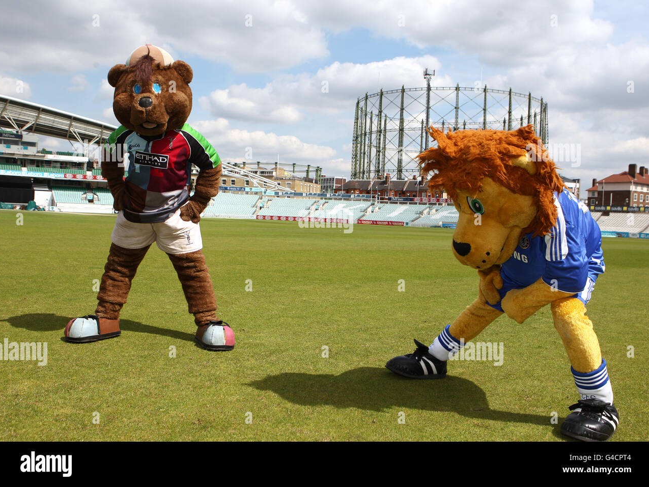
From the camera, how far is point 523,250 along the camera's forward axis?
10.6ft

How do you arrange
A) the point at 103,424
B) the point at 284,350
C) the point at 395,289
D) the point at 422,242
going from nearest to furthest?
the point at 103,424
the point at 284,350
the point at 395,289
the point at 422,242

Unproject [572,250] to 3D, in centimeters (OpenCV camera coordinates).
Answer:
(167, 5, 308)

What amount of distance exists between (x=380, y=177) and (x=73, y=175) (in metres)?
44.6

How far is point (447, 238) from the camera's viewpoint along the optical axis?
28572 millimetres

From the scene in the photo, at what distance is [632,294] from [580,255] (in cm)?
682

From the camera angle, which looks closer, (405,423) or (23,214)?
(405,423)

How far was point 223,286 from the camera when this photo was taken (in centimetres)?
794

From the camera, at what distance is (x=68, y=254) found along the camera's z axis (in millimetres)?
11127

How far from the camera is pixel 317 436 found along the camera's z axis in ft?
8.90

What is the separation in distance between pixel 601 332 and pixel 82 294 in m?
6.99

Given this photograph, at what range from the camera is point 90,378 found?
350 centimetres

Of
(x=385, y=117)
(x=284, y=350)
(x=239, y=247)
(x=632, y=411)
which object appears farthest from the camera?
(x=385, y=117)

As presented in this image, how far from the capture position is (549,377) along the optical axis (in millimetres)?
3936

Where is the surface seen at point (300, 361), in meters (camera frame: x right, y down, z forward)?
(-0.22, 1.06, 4.11)

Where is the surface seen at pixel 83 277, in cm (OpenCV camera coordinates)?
(-429, 60, 814)

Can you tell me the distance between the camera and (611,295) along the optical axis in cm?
831

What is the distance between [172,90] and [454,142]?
2792 mm

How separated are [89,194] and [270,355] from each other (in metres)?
63.6

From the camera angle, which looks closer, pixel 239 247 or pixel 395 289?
pixel 395 289

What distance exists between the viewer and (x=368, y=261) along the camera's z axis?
12.7 meters

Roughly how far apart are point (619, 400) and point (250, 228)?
27180mm

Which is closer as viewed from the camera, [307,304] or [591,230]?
[591,230]
